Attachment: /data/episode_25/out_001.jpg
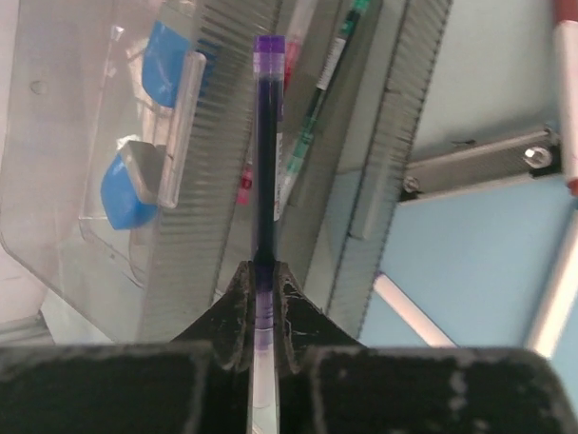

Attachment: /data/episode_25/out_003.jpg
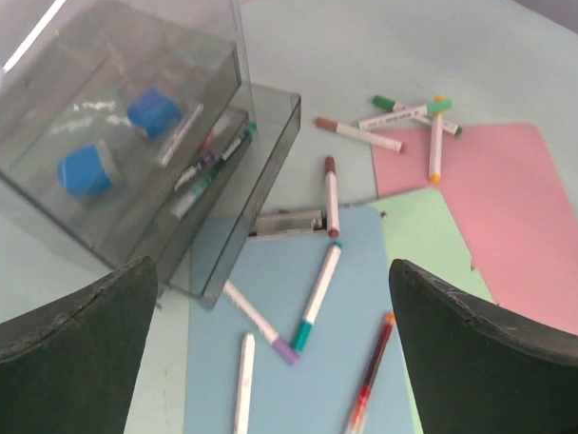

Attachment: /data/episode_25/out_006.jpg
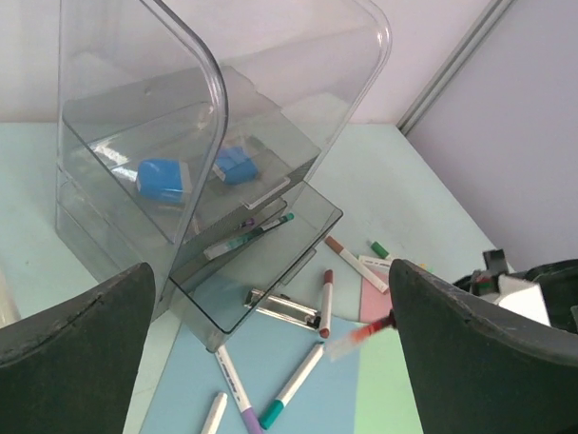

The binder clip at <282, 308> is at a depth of 50.7 centimeters.
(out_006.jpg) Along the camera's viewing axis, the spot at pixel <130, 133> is 29.1 centimeters out.
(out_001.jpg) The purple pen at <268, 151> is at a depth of 12.6 centimeters.
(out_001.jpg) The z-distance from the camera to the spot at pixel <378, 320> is 29.7 centimeters.
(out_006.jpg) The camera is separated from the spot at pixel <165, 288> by 37.0 centimeters.
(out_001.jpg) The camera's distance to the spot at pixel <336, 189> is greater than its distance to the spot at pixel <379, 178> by 11.6 centimeters.
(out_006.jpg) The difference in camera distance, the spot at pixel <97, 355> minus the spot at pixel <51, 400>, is 2.0 centimeters.
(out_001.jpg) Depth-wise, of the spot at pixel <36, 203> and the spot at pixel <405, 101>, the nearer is the spot at pixel <405, 101>.
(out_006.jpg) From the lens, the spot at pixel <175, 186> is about 28.4 centimeters away.
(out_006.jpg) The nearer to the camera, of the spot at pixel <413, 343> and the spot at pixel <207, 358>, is the spot at pixel <413, 343>.
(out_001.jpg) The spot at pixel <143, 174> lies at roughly 25.0 centimeters from the camera.
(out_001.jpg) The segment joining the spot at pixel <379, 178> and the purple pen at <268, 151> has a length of 8.7 centimeters.
